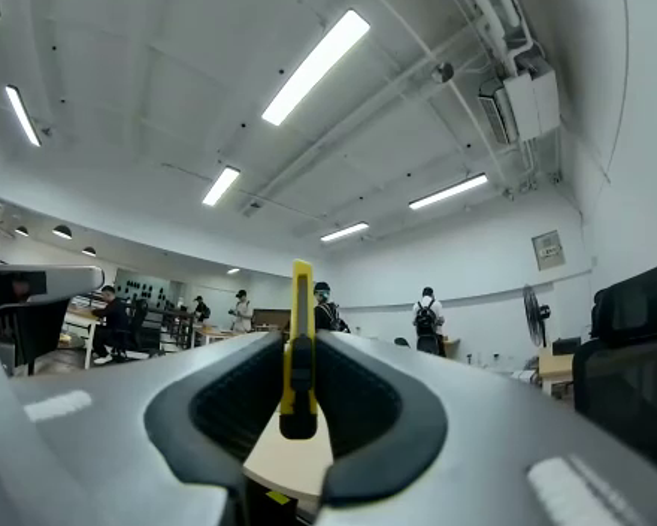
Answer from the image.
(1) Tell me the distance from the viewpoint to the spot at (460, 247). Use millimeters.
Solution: 4288 millimeters
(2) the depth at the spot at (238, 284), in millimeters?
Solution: 6904 millimeters
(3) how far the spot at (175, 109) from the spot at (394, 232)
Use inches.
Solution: 203.6 inches
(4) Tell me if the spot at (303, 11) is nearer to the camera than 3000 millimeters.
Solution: yes
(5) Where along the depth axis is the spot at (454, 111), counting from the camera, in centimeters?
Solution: 236.0 centimeters
